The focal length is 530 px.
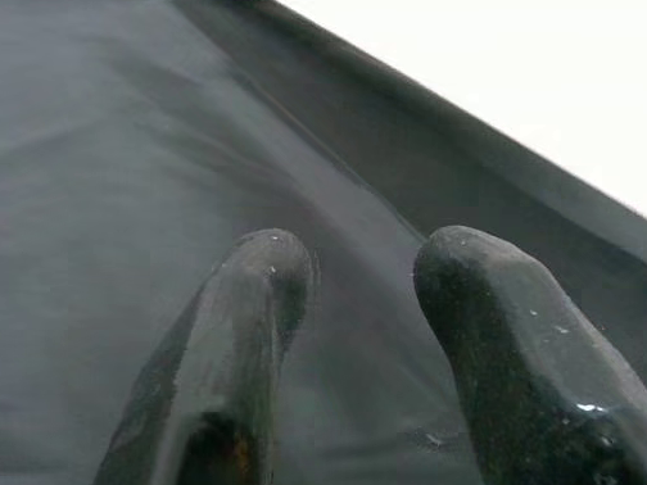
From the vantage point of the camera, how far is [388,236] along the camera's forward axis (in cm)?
20.6

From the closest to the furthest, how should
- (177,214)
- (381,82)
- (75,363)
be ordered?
(75,363)
(177,214)
(381,82)

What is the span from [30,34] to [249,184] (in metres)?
0.182

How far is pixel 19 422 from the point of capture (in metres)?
0.151

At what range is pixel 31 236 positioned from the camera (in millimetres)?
195

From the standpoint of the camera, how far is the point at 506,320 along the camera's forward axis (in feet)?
0.219

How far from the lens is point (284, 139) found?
24.4cm

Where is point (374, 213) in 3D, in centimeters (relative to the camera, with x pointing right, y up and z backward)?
(2.1, 1.2, -21.5)

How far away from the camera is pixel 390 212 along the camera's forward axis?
0.216m

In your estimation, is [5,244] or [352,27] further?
[352,27]

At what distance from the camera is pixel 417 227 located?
8.19 inches

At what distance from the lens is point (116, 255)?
19.5 centimetres

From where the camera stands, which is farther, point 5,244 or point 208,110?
point 208,110

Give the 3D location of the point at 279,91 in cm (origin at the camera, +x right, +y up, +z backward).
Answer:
(-2.3, 7.9, -26.8)

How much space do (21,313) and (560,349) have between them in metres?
0.173

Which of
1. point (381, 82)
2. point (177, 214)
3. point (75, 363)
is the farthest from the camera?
point (381, 82)

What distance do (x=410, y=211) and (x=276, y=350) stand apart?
150 mm

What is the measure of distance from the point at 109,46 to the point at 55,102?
0.058m

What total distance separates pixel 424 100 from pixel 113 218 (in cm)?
15.9

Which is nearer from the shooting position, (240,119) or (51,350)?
(51,350)

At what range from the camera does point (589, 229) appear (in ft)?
0.690

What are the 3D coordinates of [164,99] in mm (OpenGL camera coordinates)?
(-81, 73, -262)

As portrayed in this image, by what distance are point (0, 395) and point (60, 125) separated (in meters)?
0.136
